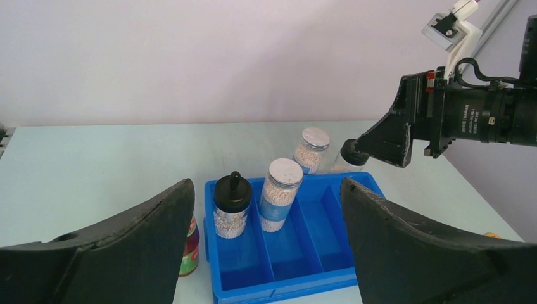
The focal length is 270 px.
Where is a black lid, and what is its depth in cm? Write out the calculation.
Pixel: (233, 187)
Endpoints: (214, 202), (250, 185)
Size in the image = sqrt((250 - 214)**2 + (202 - 185)**2) = 40 px
Actual size ~ 6.5 cm
Distance = focal length * actual size / size in the image = 270 * 6.5 / 40 = 43.9 cm
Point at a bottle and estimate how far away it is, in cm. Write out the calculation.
Pixel: (349, 161)
Endpoints: (338, 153), (362, 167)
Size in the image = sqrt((362 - 338)**2 + (167 - 153)**2) = 28 px
Actual size ~ 5.9 cm
Distance = focal length * actual size / size in the image = 270 * 5.9 / 28 = 56.9 cm
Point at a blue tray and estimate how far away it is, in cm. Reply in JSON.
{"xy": [289, 263], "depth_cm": 48.9}
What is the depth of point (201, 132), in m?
0.689
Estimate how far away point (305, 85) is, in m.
0.724
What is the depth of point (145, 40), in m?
0.540
